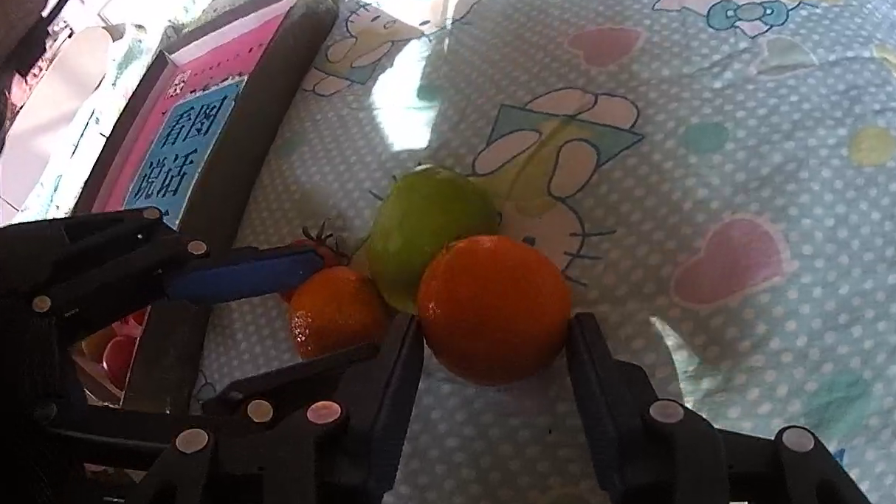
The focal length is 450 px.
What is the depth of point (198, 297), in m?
0.128
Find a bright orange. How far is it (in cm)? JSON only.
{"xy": [495, 303], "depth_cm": 10.5}
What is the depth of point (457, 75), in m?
0.217
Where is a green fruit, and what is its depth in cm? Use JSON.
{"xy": [434, 206], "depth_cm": 14.7}
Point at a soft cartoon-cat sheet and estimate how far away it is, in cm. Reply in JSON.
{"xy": [770, 90], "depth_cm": 15.0}
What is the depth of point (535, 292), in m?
0.107
